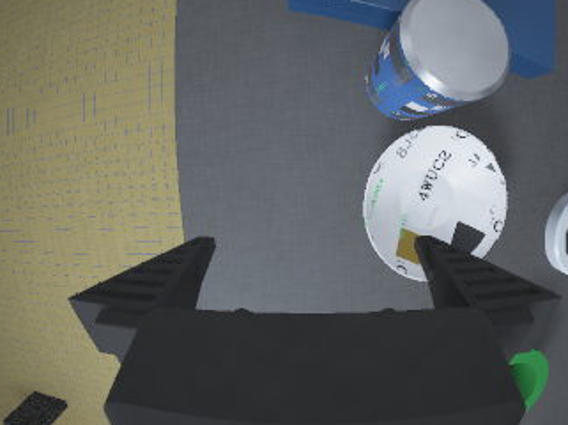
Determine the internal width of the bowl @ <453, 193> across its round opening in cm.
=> 12cm.
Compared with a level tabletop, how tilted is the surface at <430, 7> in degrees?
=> 1 deg.
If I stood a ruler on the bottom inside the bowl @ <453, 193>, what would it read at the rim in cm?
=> 3cm.
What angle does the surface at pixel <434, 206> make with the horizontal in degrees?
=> 0 deg.
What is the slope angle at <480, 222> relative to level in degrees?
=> 41 deg.
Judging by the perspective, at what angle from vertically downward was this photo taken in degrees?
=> 11 deg.
